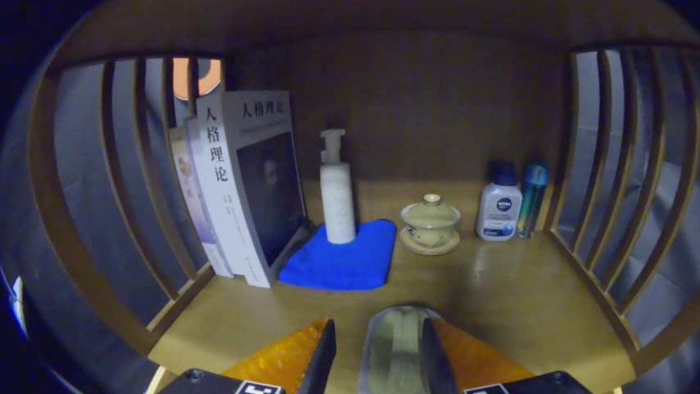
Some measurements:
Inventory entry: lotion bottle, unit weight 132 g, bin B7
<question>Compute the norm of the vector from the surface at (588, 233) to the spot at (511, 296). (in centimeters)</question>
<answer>16.6</answer>
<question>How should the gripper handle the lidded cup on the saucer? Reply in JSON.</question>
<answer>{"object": "lidded cup on saucer", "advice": "grip gently and keep it level so the loose lid doesn't slide off"}</answer>
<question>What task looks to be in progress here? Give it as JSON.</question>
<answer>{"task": "gripper picking up or placing a translucent object at the front of a wooden shelf", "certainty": "likely, but pick vs place is unclear"}</answer>
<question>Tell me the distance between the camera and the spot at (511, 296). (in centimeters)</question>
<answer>23.5</answer>
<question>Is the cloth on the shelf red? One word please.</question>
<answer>No</answer>
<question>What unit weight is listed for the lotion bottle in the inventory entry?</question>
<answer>The listed unit weight is 132 g.</answer>
